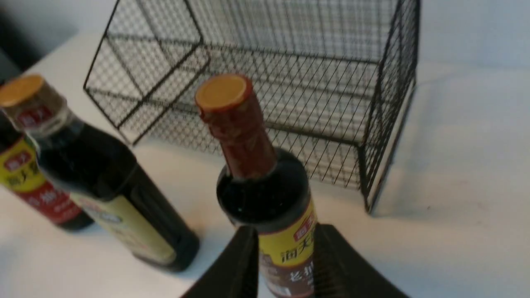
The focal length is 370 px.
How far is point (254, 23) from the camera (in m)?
0.627
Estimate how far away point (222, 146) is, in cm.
21.3
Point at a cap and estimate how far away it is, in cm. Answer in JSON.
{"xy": [32, 102], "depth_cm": 23.9}
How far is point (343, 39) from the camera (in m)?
0.569
